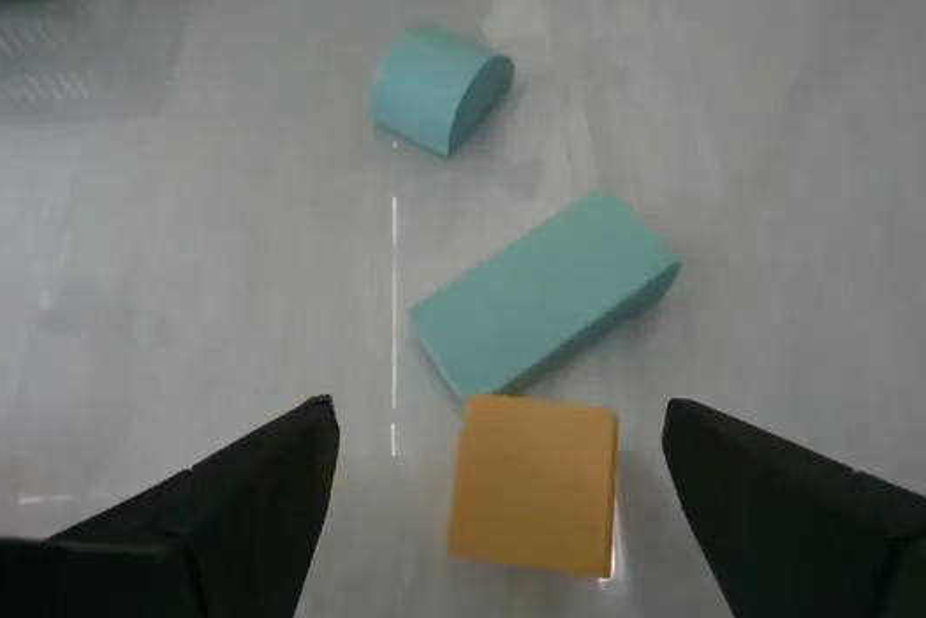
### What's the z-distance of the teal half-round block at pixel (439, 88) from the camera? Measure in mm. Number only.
156

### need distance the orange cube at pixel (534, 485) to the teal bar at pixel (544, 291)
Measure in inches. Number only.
1.9

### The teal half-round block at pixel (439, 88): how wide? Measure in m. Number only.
0.034

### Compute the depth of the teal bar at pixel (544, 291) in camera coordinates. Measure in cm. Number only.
13.5

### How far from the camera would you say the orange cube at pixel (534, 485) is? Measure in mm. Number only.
103

